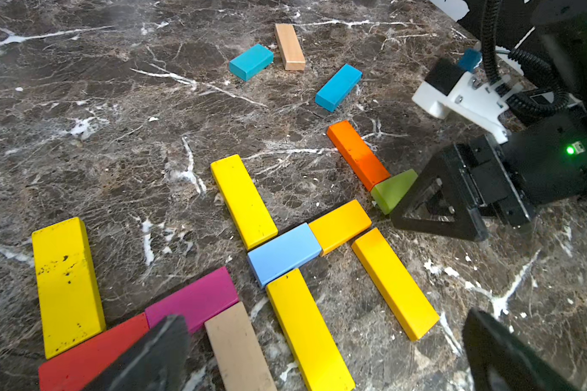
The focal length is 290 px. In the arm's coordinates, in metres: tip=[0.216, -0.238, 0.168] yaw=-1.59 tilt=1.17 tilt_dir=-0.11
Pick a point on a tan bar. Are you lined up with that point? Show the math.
Tan bar: pixel (244, 361)
Spot straight below the gripper: (275, 372)
Error right in the image ≈ -0.023 m
Error up in the image ≈ 0.005 m
Image right, in the arm's axes = (cos(yaw), sin(yaw)) = (cos(-1.59), sin(-1.59)) = (-0.019, -1.000)
Image up, in the arm's axes = (-sin(yaw), cos(yaw)) = (1.000, -0.019)
Move = error right × image right + error up × image up = -0.023 × (-0.019, -1.000) + 0.005 × (1.000, -0.019) = (0.005, 0.023) m
New position = tip + move = (0.216, -0.238) + (0.005, 0.023) = (0.221, -0.215) m
Distance to move = √(0.005² + 0.023²) = 0.024 m
Lined up (within 0.02 m)? 0.024 ≥ 0.02, so no
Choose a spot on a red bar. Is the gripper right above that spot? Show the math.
Red bar: pixel (84, 361)
Spot straight below the gripper: (275, 372)
Error right in the image ≈ -0.123 m
Error up in the image ≈ 0.002 m
Image right, in the arm's axes = (cos(yaw), sin(yaw)) = (cos(-1.59), sin(-1.59)) = (-0.019, -1.000)
Image up, in the arm's axes = (-sin(yaw), cos(yaw)) = (1.000, -0.019)
Move = error right × image right + error up × image up = -0.123 × (-0.019, -1.000) + 0.002 × (1.000, -0.019) = (0.004, 0.123) m
New position = tip + move = (0.216, -0.238) + (0.004, 0.123) = (0.220, -0.115) m
Distance to move = √(0.004² + 0.123²) = 0.123 m
Lined up (within 0.02 m)? 0.123 ≥ 0.02, so no
